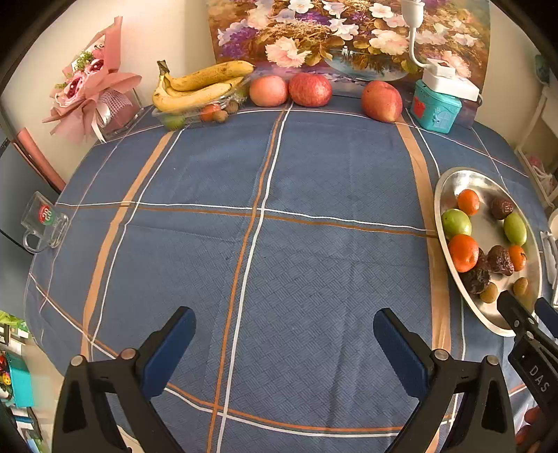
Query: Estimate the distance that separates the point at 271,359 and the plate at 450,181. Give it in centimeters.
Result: 29.4
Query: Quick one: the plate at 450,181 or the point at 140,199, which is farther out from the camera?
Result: point at 140,199
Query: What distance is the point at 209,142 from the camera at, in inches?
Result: 11.9
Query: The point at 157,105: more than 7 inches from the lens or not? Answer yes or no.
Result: Yes.
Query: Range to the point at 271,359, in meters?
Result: 0.168
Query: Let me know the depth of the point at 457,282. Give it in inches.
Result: 5.8
